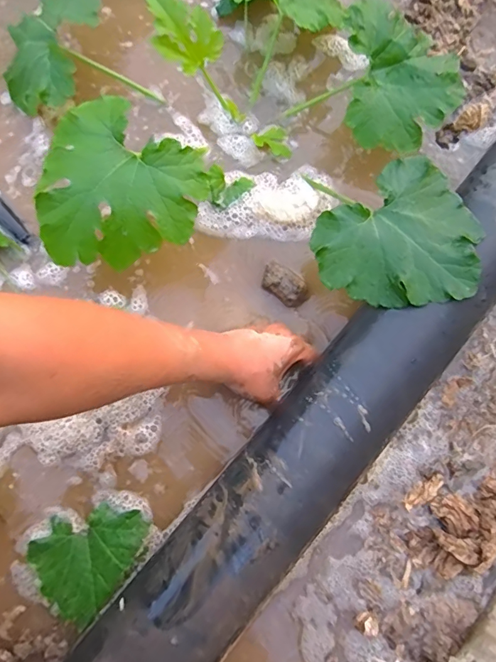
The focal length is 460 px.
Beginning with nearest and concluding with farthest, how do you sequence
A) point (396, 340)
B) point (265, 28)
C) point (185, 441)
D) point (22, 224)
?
1. point (396, 340)
2. point (185, 441)
3. point (22, 224)
4. point (265, 28)

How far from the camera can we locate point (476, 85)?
0.65m

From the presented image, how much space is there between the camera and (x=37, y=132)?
2.152 feet

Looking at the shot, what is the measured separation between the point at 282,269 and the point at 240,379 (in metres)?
0.17

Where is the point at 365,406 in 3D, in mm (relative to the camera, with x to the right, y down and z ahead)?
(121, 78, 471)

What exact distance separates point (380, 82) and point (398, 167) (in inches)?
5.93

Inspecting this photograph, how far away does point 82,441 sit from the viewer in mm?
544

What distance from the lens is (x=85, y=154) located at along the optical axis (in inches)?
20.06

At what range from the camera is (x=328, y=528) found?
51.6 centimetres

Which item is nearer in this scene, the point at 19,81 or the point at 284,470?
the point at 284,470

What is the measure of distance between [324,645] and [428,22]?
841mm

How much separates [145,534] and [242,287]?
317mm

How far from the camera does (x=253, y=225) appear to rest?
23.83 inches

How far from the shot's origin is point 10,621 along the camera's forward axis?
0.50m

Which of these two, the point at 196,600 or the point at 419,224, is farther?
the point at 419,224

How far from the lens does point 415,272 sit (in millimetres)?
484

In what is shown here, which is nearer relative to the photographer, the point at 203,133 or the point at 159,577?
the point at 159,577

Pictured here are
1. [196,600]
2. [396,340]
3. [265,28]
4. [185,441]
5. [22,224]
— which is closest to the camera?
[196,600]

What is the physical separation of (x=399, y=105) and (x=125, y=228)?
37.2 centimetres

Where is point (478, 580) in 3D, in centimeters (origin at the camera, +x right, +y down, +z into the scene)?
(25.4, 27.4, 50.3)

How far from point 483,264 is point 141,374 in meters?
0.38

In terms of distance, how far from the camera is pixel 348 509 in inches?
20.48

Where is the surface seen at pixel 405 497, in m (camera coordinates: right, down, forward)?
(0.181, 0.191, 0.522)
